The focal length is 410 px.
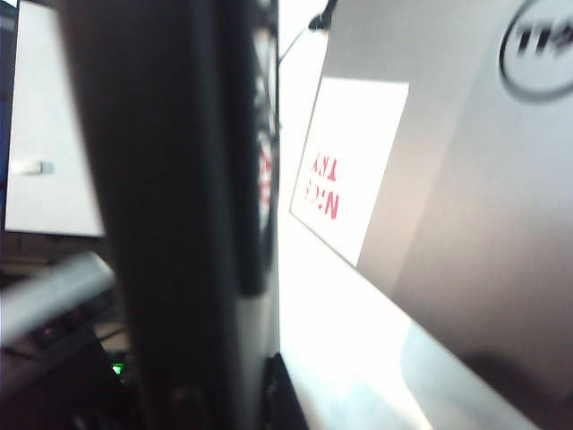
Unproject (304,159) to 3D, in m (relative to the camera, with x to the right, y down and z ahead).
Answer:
(0.009, -0.038, 0.284)

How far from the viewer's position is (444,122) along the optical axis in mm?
167

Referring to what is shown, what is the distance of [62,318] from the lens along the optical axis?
17.0cm

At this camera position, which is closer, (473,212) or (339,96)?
(473,212)

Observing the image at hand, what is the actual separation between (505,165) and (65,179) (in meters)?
2.631

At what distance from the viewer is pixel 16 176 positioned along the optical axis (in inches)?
91.03

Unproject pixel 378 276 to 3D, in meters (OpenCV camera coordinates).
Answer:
(0.042, 0.030, 0.196)

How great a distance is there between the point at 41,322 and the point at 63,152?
2.502 metres

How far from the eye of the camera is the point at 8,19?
6.913 ft

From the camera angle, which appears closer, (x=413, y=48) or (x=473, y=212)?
(x=473, y=212)

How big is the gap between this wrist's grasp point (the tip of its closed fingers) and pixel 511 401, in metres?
0.087

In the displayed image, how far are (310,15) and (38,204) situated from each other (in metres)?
2.523

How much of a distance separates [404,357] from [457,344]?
0.054 m

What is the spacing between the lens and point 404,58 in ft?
0.641

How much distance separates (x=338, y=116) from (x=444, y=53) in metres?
0.084

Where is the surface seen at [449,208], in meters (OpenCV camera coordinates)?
(0.062, -0.002, 0.159)

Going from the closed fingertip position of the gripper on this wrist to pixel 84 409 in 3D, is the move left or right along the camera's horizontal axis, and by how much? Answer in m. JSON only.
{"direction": "left", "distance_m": 0.093}

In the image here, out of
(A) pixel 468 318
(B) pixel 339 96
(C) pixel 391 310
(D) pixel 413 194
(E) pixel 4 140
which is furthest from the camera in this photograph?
(E) pixel 4 140

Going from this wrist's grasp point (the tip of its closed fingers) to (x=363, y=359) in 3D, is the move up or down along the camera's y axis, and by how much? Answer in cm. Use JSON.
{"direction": "down", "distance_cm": 4.4}

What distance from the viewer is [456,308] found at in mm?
152

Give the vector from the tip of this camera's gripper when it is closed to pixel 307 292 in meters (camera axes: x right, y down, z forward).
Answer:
(0.021, 0.021, 0.204)

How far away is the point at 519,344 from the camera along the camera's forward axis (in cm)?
12.8

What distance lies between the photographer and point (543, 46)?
0.131 metres

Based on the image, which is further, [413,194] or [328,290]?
[328,290]

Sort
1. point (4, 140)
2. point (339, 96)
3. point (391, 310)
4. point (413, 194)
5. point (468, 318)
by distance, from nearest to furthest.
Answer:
1. point (468, 318)
2. point (413, 194)
3. point (391, 310)
4. point (339, 96)
5. point (4, 140)

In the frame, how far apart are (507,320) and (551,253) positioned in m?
0.026

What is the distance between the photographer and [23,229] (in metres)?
2.420
